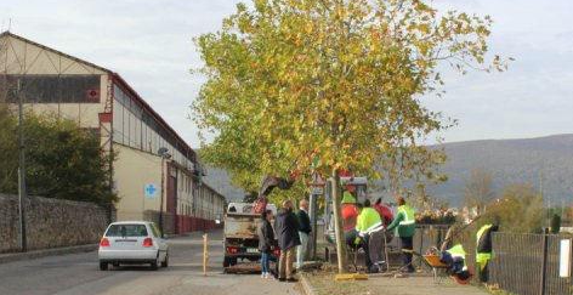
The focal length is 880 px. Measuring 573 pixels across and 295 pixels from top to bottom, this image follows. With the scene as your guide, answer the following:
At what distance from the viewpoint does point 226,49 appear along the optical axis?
37.9m

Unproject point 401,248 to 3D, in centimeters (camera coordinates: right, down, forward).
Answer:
(278, 245, 2163)

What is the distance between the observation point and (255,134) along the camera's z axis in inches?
829

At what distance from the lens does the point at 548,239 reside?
14106 mm

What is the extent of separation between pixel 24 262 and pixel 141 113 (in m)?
48.1

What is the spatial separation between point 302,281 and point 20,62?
151 ft

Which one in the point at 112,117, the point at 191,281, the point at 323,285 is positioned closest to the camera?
the point at 323,285

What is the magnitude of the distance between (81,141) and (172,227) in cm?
2883

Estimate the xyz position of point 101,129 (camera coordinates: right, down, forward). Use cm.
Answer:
(-1300, -128, 6153)

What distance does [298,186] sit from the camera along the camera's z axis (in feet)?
127

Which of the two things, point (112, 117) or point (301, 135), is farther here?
point (112, 117)

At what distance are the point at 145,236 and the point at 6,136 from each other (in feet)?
53.8

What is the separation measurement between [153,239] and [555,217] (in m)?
51.7

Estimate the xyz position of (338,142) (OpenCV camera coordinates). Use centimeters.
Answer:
(111, -10, 1909)

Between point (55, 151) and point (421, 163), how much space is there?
32.6 meters

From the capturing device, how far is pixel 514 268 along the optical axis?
53.5ft

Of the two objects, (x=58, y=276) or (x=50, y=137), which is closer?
(x=58, y=276)

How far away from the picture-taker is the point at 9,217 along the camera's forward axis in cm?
3434

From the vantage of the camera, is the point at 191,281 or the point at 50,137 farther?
the point at 50,137

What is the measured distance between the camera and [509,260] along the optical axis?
1656 cm

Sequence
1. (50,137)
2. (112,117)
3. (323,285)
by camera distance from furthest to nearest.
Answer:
(112,117)
(50,137)
(323,285)

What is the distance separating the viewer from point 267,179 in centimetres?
3111

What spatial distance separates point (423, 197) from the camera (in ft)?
64.9
